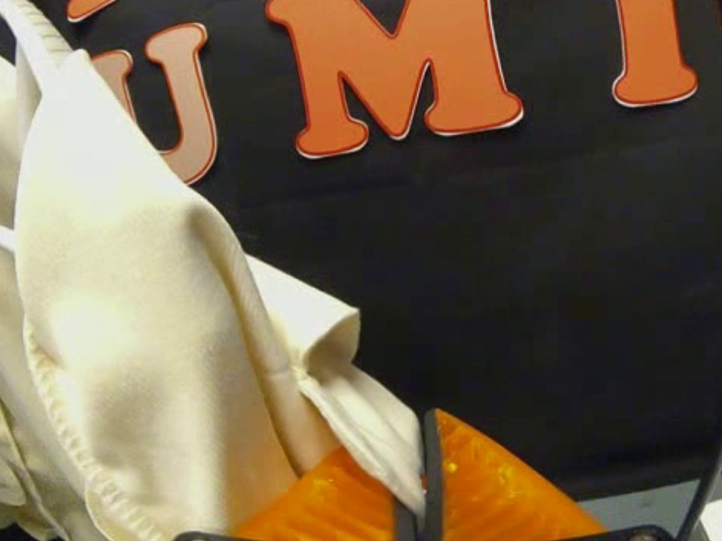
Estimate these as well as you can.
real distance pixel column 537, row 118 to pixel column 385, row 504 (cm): 72.1
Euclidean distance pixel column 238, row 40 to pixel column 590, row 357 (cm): 90.8
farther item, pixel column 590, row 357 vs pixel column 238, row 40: pixel column 590, row 357
